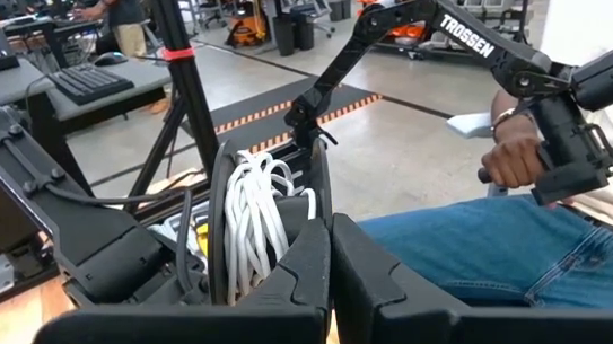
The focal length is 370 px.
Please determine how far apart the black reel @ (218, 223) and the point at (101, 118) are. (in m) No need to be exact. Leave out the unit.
1.1
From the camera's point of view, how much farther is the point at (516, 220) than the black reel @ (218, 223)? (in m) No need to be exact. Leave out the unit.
0.6
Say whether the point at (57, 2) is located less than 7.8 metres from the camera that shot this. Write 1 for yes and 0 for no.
1
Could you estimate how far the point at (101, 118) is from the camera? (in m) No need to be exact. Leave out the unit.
1.0
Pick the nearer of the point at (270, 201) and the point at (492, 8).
point at (270, 201)
